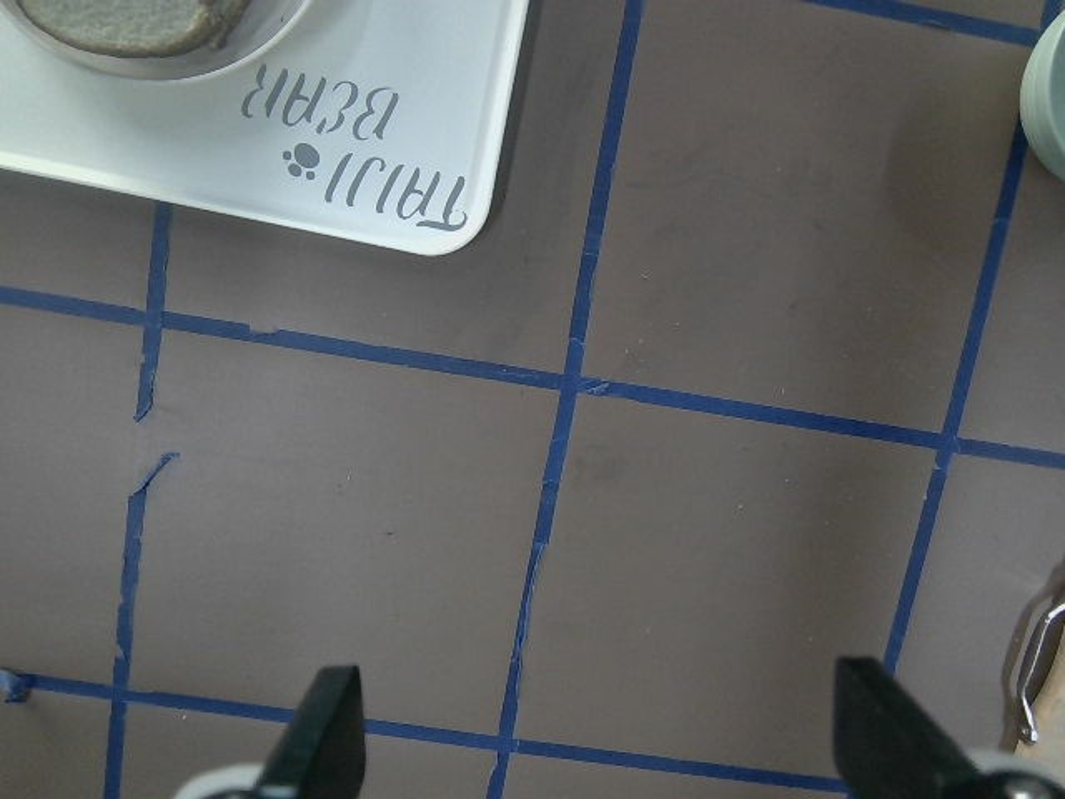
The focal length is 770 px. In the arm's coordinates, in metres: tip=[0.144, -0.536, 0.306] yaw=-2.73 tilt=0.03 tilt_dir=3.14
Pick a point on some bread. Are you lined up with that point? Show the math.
Bread: at (127, 29)
Going straight down, the gripper lands at: (541, 441)
Gap right in the picture ≈ -0.212 m
Gap up in the picture ≈ 0.229 m
Picture right, in the arm's axes = (cos(yaw), sin(yaw)) = (cos(-2.73), sin(-2.73)) = (-0.916, -0.400)
Picture up, in the arm's axes = (-sin(yaw), cos(yaw)) = (0.400, -0.916)
Move = gap right × picture right + gap up × picture up = -0.212 × (-0.916, -0.400) + 0.229 × (0.400, -0.916) = (0.286, -0.125) m
Target = tip + move = (0.144, -0.536) + (0.286, -0.125) = (0.430, -0.661) m
Distance to move = √(0.286² + (-0.125)²) = 0.312 m
Lined up (within 0.02 m)? 0.312 ≥ 0.02, so no
